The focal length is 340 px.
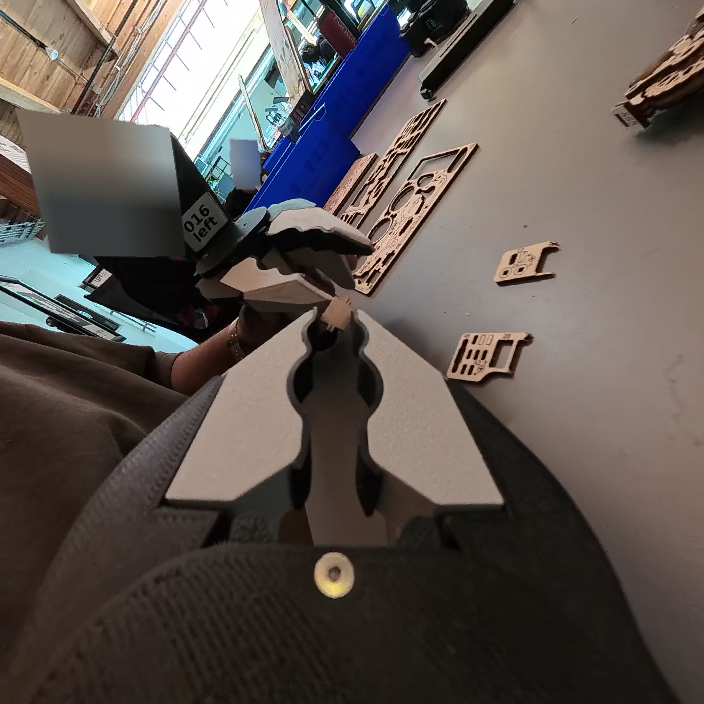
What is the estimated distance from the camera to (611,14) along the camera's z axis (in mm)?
247

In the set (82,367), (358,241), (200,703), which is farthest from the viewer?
(82,367)

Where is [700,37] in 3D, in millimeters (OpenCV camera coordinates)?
(157, -143, 155)

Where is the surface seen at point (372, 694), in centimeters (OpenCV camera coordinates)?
(0.2, 4.0, 4.1)

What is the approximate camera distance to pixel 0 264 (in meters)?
3.77

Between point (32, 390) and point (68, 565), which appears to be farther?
point (32, 390)

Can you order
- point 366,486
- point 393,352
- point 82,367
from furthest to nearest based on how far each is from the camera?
1. point 82,367
2. point 393,352
3. point 366,486

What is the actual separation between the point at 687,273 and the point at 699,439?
0.207ft

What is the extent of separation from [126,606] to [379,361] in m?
0.08

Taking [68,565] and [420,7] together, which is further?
[420,7]

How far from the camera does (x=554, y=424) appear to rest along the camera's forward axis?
138 mm

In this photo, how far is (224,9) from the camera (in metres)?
4.74

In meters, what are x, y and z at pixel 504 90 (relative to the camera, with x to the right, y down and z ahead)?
(0.142, -0.247, 0.316)

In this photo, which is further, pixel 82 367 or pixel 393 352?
pixel 82 367

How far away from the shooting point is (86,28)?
395.9 cm

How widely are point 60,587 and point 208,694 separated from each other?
3.0 centimetres

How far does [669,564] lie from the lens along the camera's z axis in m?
0.10

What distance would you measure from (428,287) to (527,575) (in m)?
0.21

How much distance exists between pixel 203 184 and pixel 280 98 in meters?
5.62

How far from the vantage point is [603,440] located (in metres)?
0.12

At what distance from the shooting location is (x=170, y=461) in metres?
0.07

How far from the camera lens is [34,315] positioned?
3.25m

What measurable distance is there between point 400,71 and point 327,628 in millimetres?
964
